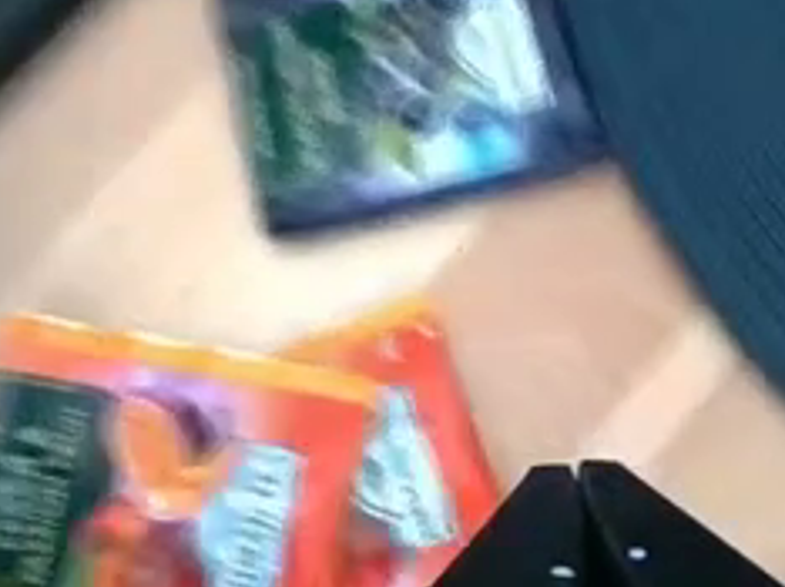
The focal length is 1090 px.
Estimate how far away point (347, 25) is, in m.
0.239
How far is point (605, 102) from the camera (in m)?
0.236
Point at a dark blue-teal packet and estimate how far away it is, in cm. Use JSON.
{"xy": [397, 65], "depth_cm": 23.6}
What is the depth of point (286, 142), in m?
0.232
